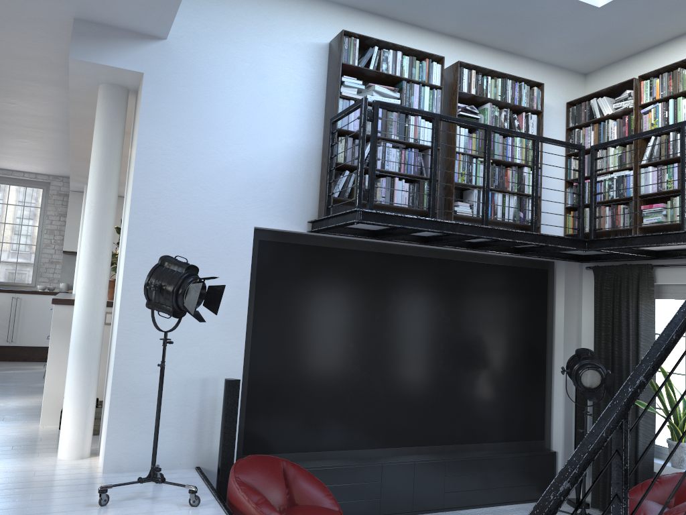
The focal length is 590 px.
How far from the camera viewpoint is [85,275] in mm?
4720

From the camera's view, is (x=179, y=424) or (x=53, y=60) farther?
(x=53, y=60)

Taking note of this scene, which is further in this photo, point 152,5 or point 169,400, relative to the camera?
point 169,400

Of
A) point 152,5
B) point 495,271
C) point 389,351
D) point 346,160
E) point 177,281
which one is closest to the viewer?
point 177,281

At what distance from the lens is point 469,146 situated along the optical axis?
552 centimetres

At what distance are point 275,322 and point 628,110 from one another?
12.8ft

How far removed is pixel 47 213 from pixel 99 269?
6.98m

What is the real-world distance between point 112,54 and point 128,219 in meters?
1.27

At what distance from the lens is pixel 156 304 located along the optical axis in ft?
12.9

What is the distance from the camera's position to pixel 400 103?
5.25m

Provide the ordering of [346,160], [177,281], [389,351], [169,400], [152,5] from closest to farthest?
[177,281], [152,5], [169,400], [346,160], [389,351]

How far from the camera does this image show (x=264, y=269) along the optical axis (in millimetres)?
5009

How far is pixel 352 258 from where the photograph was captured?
536 centimetres

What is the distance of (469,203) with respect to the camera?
556 centimetres

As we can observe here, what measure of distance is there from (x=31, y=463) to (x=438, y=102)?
4.42 metres

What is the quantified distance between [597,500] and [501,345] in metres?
1.72

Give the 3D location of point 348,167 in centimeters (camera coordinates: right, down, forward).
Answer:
(5, -56, 507)

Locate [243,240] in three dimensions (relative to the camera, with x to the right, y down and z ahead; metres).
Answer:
(-0.81, 0.05, 4.84)

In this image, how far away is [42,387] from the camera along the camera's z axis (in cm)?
769

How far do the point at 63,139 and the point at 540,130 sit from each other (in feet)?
20.4

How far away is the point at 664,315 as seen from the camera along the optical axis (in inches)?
220

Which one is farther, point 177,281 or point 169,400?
point 169,400

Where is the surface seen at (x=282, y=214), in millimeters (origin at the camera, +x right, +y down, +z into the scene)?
(-510, -163, 4994)
